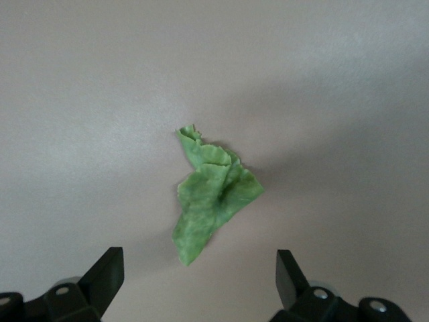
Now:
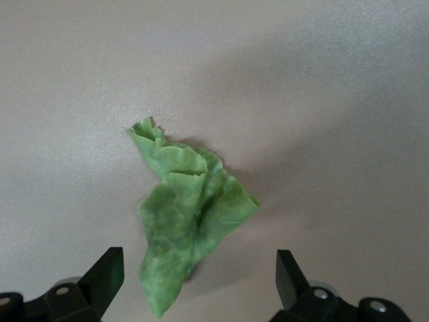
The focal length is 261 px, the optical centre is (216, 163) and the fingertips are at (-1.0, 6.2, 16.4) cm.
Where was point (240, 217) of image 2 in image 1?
[252, 196]
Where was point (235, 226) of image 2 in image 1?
[247, 202]
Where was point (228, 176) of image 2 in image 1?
[244, 169]
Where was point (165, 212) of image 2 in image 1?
[200, 189]
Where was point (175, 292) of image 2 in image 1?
[200, 247]
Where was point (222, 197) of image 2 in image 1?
[239, 182]
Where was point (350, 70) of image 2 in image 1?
[329, 105]
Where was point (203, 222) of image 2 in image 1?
[224, 199]
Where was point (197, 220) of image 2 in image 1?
[219, 198]
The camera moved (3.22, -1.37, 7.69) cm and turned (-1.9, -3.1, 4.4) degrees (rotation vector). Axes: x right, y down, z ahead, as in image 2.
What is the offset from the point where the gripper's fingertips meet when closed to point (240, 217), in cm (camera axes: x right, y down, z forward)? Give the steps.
In image 1: (252, 196)
Lens distortion: small
Corrected for the turn = (252, 196) rotated by (1.9, 3.1, -4.4) degrees = (268, 184)
Disparity in y = 184 − 217 = -33 px
Pixels from centre = 184 − 163 = 21 px
Depth = (focal length × move down − pixels from centre × move ahead) / disparity = (261 × (-1.37) − 21 × 7.69) / (-33) = (-357.57 − 161.49) / (-33) = -519.06 / (-33) = 15.7 cm
Right of the camera = (x − centre x) × depth / focal length = (240 − 216) × 15.7 / 261 = 1.4 cm
Down from the camera = (y − centre y) × depth / focal length = (217 − 163) × 15.7 / 261 = 3.2 cm
Offset = (right, down, depth) − fingertips = (1.4, 3.2, 15.7) − (-1.0, 6.2, 16.4) = (2.4, -3.0, -0.7) cm
Between the fingers? no
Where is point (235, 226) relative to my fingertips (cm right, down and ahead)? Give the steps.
In image 1: (247, 202)
Lens distortion: small
Corrected for the turn = (247, 202) rotated by (1.9, 3.1, -4.4) degrees = (264, 190)
Disparity in y = 190 − 226 = -36 px
Pixels from centre = 190 − 163 = 27 px
Depth = (focal length × move down − pixels from centre × move ahead) / disparity = (261 × (-1.37) − 27 × 7.69) / (-36) = (-357.57 − 207.63) / (-36) = -565.2 / (-36) = 15.7 cm
Right of the camera = (x − centre x) × depth / focal length = (235 − 216) × 15.7 / 261 = 1.1 cm
Down from the camera = (y − centre y) × depth / focal length = (226 − 163) × 15.7 / 261 = 3.8 cm
Offset = (right, down, depth) − fingertips = (1.1, 3.8, 15.7) − (-1.0, 6.2, 16.4) = (2.1, -2.4, -0.7) cm
Between the fingers? no
